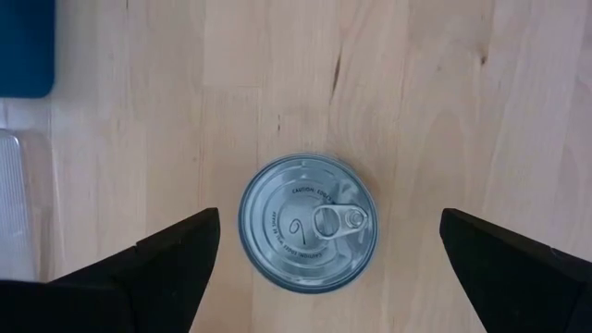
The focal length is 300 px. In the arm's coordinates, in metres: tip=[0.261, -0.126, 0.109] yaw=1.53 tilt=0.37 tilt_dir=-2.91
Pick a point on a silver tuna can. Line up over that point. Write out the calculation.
Silver tuna can: at (308, 223)
Going straight down, the gripper lands at: (328, 203)
Gap right in the picture ≈ -0.012 m
Gap up in the picture ≈ -0.012 m
Picture right, in the arm's axes = (cos(yaw), sin(yaw)) = (cos(1.53), sin(1.53)) = (0.041, 0.999)
Picture up, in the arm's axes = (-sin(yaw), cos(yaw)) = (-0.999, 0.041)
Move = gap right × picture right + gap up × picture up = -0.012 × (0.041, 0.999) + (-0.012) × (-0.999, 0.041) = (0.011, -0.012) m
New position = tip + move = (0.261, -0.126) + (0.011, -0.012) = (0.272, -0.138) m
Distance to move = √(0.011² + (-0.012)²) = 0.016 m
Lined up to begin with (within 0.02 m)? 0.016 < 0.02, so yes
